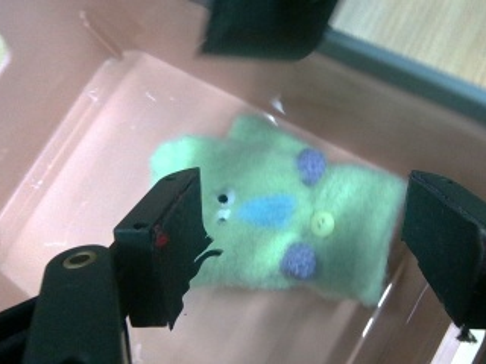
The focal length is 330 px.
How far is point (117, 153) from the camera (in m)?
0.22
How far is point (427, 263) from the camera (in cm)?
8.9
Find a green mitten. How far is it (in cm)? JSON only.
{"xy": [301, 213], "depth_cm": 14.4}
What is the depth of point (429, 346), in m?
0.13
